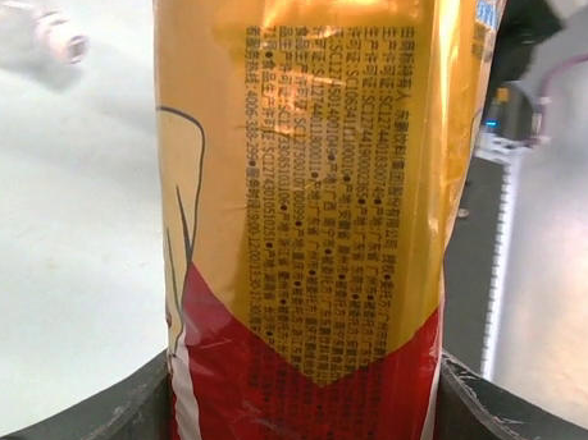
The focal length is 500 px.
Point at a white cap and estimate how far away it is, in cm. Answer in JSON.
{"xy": [59, 35], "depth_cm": 37.6}
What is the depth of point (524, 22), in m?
0.367
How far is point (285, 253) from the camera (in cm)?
9.0
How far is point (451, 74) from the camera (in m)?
0.085
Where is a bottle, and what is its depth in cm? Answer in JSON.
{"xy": [3, 19], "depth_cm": 41.0}
